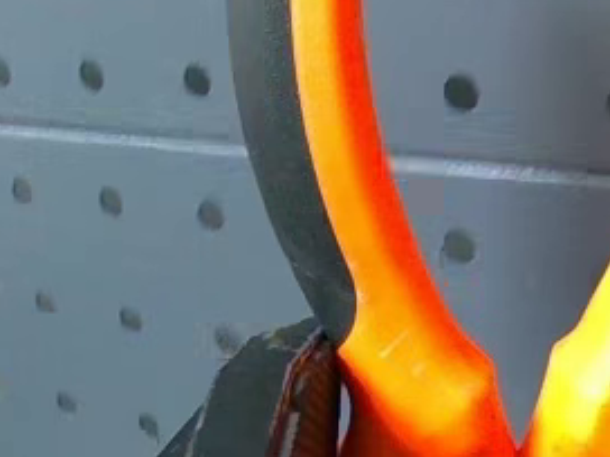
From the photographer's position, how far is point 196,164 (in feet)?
0.56

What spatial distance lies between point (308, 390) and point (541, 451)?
2.5 centimetres

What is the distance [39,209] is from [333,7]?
0.13 m

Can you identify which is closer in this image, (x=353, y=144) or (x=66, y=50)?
(x=353, y=144)

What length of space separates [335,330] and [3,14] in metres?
0.13

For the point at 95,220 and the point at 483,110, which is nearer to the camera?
the point at 483,110

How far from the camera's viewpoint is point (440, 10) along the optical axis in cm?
13.7

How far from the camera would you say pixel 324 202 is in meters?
0.08

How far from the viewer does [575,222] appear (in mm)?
135

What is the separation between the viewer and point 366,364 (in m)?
0.08

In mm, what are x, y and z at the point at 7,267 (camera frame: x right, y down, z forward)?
(-65, 9, 206)

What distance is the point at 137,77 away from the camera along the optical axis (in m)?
0.17

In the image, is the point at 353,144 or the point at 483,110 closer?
the point at 353,144

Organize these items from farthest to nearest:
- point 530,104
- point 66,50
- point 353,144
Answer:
point 66,50 → point 530,104 → point 353,144

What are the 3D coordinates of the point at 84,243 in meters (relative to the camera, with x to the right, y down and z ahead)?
(-0.045, 0.003, 0.191)

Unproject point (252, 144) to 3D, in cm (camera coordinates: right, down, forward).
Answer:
(-0.4, -0.7, 8.1)

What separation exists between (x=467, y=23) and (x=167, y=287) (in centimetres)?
8.3

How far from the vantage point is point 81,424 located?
20.9 cm

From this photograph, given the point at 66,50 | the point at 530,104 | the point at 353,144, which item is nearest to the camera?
the point at 353,144

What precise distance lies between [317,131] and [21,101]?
12.6cm

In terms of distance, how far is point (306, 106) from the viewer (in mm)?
77

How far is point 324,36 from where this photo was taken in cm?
7.6

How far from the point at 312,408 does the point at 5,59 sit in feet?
0.44
